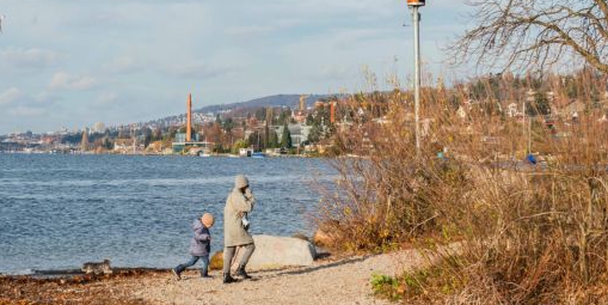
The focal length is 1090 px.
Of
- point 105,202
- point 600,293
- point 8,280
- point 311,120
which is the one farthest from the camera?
point 105,202

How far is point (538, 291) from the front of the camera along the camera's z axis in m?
16.4

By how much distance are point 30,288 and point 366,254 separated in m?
7.03

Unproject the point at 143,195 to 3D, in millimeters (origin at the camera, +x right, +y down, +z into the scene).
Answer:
(-9957, 2677, 67645)

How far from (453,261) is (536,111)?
292 centimetres

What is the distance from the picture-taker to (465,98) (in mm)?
19485

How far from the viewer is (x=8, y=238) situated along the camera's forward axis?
36872mm

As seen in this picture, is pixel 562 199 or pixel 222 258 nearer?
pixel 562 199

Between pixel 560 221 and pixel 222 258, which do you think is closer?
pixel 560 221

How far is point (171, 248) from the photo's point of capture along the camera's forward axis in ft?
107

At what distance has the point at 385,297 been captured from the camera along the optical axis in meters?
17.7

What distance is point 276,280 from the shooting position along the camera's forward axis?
20.0 metres

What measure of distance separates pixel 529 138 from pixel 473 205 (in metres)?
1.45

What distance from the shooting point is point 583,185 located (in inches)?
654

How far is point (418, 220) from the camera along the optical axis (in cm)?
2354

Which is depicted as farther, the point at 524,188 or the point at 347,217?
the point at 347,217

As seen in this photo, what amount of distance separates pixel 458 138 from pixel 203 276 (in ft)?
18.7

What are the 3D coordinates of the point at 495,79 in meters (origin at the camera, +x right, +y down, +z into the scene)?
(3.50, -1.34, 20.18)

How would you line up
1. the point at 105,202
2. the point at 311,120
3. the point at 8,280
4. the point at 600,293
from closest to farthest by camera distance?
the point at 600,293 → the point at 8,280 → the point at 311,120 → the point at 105,202

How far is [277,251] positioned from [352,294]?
164 inches

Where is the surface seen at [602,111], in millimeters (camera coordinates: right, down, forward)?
(4618, -629, 17082)

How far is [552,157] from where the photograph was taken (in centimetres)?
1698

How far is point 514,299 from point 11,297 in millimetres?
8772
